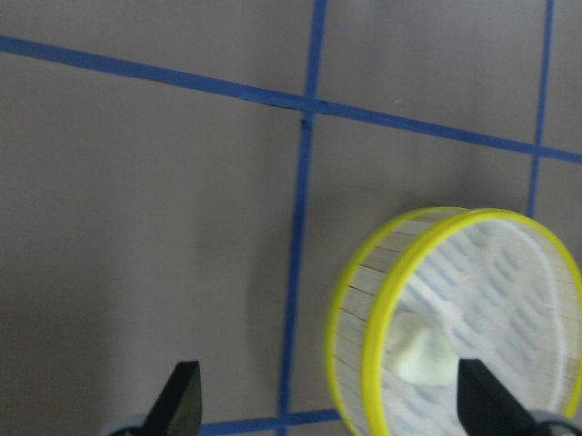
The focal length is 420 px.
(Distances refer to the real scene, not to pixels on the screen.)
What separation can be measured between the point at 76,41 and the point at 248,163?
0.127 m

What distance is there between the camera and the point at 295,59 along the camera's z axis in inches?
11.98

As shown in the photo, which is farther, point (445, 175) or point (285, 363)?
point (445, 175)

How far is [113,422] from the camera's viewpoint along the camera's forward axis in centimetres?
27.4

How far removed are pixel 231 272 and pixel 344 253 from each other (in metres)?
0.090

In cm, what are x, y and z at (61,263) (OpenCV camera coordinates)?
(-14.2, 2.8, 25.6)

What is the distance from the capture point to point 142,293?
0.275 m

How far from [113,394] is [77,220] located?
11.6 centimetres

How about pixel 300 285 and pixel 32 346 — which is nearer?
pixel 32 346

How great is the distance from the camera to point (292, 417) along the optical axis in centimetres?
32.2

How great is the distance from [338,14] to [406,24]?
0.062 m

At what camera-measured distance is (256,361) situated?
309 millimetres

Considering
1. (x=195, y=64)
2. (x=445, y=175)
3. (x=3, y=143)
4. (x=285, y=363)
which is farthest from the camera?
(x=445, y=175)

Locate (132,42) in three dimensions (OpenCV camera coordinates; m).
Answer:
(-0.101, -0.109, 0.262)

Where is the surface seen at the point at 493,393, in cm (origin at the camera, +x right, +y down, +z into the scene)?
(5.5, 4.9, 11.7)

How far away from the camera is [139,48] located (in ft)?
0.865

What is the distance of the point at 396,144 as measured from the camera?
34.3 centimetres

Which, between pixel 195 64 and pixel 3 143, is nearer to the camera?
pixel 3 143

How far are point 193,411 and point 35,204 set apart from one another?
18.7cm

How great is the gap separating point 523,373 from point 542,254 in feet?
0.369

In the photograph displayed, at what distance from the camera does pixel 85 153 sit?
256 mm

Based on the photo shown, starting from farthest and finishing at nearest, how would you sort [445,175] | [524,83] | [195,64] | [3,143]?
[524,83], [445,175], [195,64], [3,143]

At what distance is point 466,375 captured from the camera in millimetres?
132
